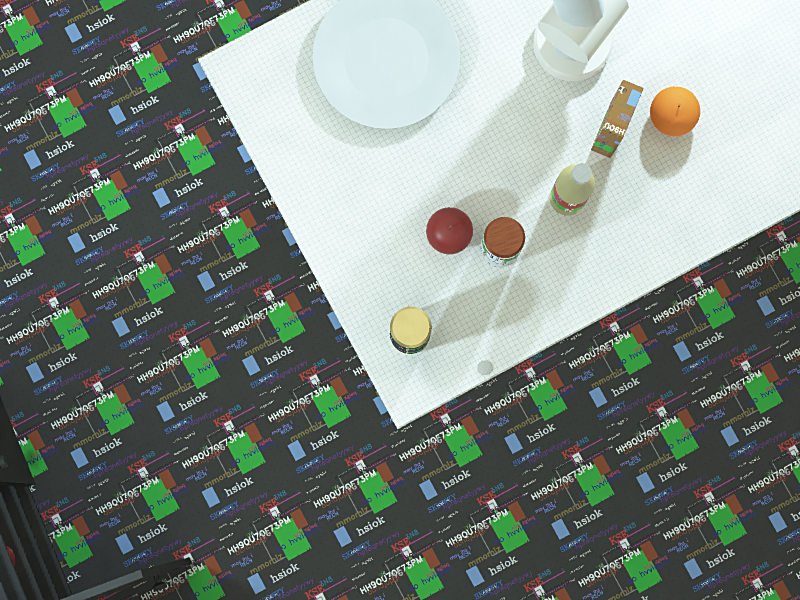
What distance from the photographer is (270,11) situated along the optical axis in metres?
3.987

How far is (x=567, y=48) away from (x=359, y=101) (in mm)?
368

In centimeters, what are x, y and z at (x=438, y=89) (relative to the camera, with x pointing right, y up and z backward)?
(6.4, 34.8, -309.2)

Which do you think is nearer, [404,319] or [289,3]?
[404,319]

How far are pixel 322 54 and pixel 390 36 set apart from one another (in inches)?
4.66

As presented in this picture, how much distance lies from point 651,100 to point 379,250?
0.517 metres

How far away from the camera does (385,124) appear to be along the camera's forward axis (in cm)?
307.9

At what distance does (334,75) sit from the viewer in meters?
3.099

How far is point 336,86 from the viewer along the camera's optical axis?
10.152 feet

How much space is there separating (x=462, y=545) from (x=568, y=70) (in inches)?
46.96

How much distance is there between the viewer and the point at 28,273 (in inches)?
154.38

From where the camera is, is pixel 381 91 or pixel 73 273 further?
pixel 73 273

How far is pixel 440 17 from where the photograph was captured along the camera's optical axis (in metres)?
3.101

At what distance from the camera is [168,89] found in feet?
13.014

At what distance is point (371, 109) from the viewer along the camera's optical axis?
3.093 m

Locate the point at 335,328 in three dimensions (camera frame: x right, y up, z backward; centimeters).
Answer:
(-13.5, -6.0, -391.3)
